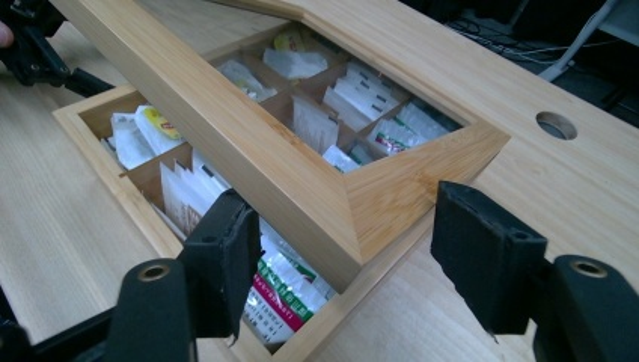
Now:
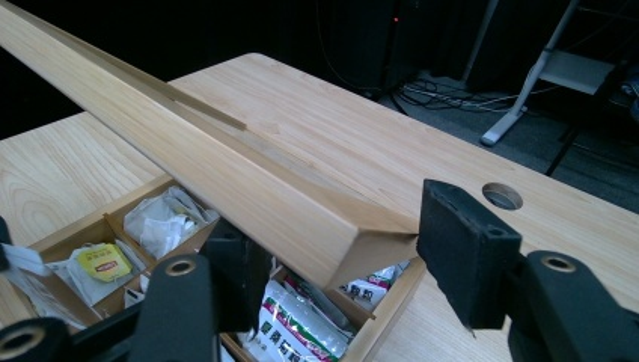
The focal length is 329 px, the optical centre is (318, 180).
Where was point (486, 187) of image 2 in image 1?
[539, 116]
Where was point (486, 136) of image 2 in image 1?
hidden
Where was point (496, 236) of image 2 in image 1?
on the gripper
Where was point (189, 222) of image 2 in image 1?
[251, 93]
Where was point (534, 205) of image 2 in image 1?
[588, 138]
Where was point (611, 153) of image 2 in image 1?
out of view
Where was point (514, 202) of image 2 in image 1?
[566, 135]
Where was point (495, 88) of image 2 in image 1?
[543, 37]
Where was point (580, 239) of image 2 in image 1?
[633, 174]
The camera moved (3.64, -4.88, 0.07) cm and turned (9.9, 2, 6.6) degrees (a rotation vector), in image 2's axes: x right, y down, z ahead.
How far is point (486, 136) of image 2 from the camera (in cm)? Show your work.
In image 1: hidden, so can't triangulate
Depth by eye ≈ 165.0 cm
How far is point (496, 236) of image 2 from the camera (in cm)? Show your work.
In image 1: it moves with the camera, so can't triangulate
Depth by eye ≈ 6.9 cm
